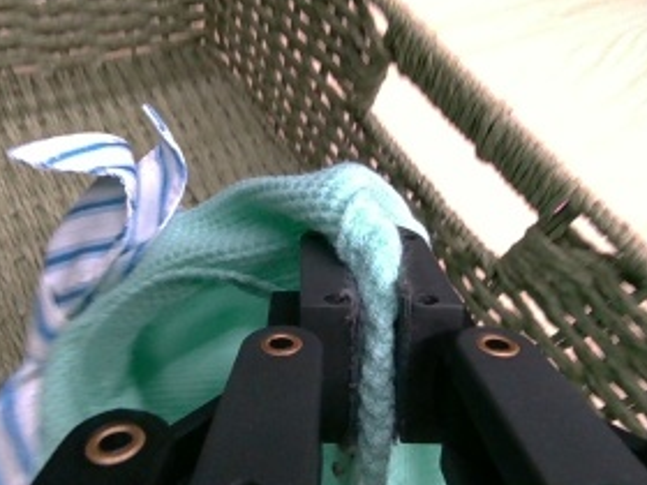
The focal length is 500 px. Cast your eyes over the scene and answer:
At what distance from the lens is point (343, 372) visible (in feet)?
0.262

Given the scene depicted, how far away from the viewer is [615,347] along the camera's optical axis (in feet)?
0.511

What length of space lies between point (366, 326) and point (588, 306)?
10.6 centimetres

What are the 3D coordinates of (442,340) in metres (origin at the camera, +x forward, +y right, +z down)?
(0.079, 0.019, 0.015)

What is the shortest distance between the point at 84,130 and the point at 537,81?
33.0 cm

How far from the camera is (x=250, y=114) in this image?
29.3 cm

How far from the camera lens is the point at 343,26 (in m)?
0.201

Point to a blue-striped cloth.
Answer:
[95,204]

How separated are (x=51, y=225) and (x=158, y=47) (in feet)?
0.450

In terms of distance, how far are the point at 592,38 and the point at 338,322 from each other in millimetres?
493

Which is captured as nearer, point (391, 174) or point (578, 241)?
point (578, 241)

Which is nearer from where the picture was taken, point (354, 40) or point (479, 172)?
point (354, 40)

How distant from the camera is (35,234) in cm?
22.4

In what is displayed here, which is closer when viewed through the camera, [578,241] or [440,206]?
[578,241]

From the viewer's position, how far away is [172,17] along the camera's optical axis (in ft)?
0.962

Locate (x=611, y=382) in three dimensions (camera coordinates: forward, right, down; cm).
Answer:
(16.4, 9.3, 4.5)

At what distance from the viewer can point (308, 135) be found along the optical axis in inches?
10.20

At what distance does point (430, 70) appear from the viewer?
17.1cm
